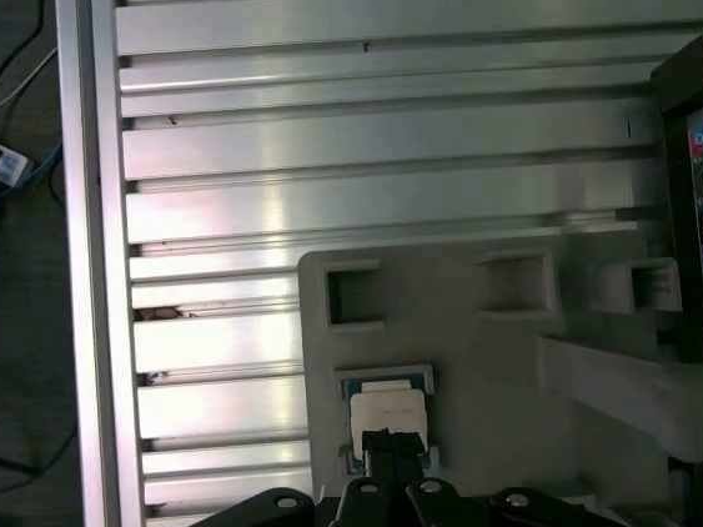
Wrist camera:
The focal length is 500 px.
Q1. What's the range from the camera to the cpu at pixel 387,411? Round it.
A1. 28 cm.

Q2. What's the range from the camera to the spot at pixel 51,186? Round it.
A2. 112 cm.

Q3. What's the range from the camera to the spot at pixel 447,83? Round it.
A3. 31 cm.

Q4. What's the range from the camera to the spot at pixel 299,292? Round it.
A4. 30 cm.

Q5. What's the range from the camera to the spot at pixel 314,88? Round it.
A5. 31 cm.

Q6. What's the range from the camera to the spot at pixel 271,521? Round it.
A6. 10 cm.

